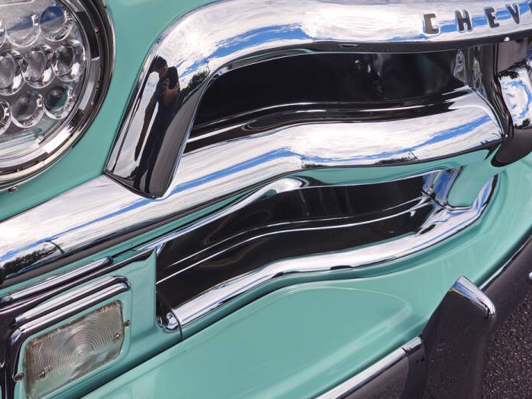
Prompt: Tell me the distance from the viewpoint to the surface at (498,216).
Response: approx. 1342 mm

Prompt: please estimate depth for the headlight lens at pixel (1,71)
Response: approx. 917 mm

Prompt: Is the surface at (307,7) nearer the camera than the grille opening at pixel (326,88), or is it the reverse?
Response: the surface at (307,7)

